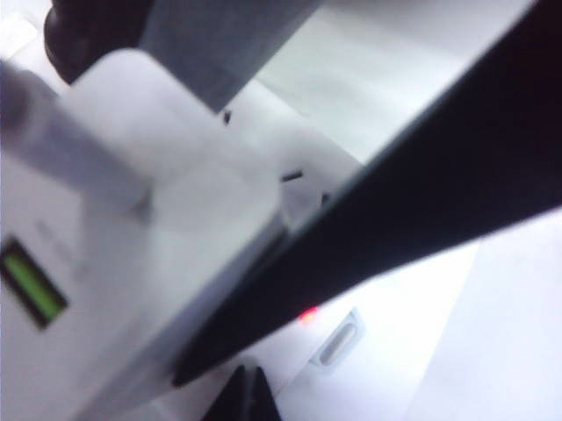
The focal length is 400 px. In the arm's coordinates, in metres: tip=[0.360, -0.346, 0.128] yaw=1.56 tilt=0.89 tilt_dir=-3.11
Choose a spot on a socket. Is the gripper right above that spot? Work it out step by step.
Socket: at (337, 344)
Going straight down, the gripper lands at: (249, 371)
Gap right in the image ≈ 0.023 m
Gap up in the image ≈ 0.008 m
Image right, in the arm's axes = (cos(yaw), sin(yaw)) = (cos(1.56), sin(1.56)) = (0.011, 1.000)
Image up, in the arm's axes = (-sin(yaw), cos(yaw)) = (-1.000, 0.011)
Move = gap right × image right + gap up × image up = 0.023 × (0.011, 1.000) + 0.008 × (-1.000, 0.011) = (-0.008, 0.023) m
New position = tip + move = (0.360, -0.346) + (-0.008, 0.023) = (0.352, -0.323) m
Distance to move = √((-0.008)² + 0.023²) = 0.024 m
Lined up (within 0.02 m)? 0.024 ≥ 0.02, so no
